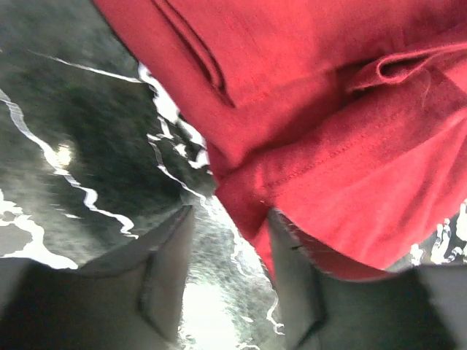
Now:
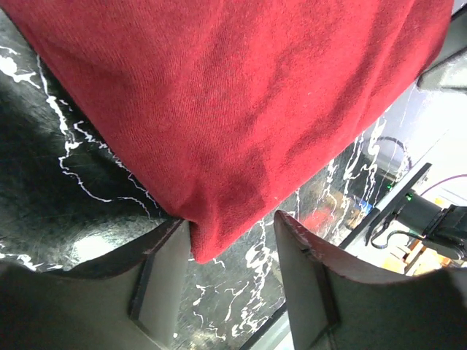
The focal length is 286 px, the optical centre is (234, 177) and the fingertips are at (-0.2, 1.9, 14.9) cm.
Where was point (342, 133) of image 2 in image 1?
[410, 235]
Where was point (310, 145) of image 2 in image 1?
[384, 244]
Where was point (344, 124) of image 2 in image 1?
[410, 229]
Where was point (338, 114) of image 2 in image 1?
[405, 222]
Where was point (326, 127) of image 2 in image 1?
[396, 232]
